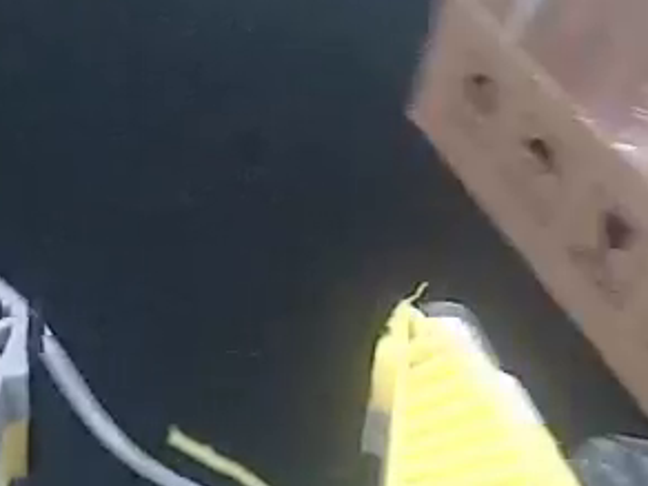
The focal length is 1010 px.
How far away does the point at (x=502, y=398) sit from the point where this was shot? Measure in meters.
I'd estimate 0.115 meters.
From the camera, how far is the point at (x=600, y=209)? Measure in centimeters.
That's 27.4 centimeters.
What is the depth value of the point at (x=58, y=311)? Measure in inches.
The depth is 10.5 inches.
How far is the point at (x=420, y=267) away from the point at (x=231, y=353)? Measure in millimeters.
~69 millimeters
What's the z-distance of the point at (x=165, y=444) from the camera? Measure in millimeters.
Depth: 243 millimeters.
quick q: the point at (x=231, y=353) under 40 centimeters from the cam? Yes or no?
yes
